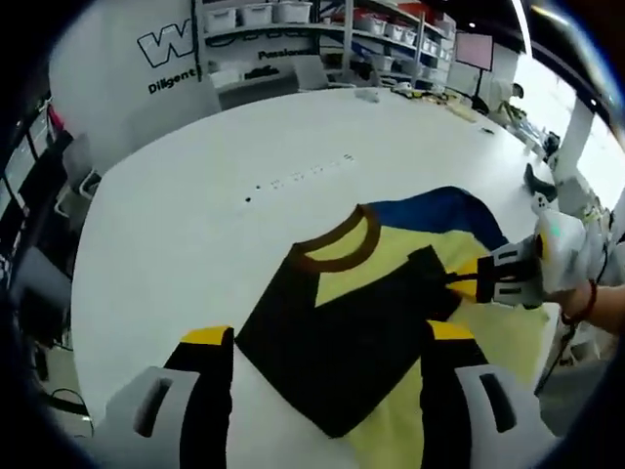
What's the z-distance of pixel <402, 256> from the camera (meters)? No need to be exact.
Close to 0.26 m.

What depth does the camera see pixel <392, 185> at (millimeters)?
Pixel <392, 185> sits about 359 mm away.

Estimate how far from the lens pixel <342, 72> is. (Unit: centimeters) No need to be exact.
Looks like 178 cm.

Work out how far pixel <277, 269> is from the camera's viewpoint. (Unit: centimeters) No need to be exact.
The depth is 25 cm.

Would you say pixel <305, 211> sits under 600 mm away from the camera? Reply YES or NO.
YES.

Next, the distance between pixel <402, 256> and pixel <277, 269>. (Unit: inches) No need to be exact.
Around 6 in, point to point.

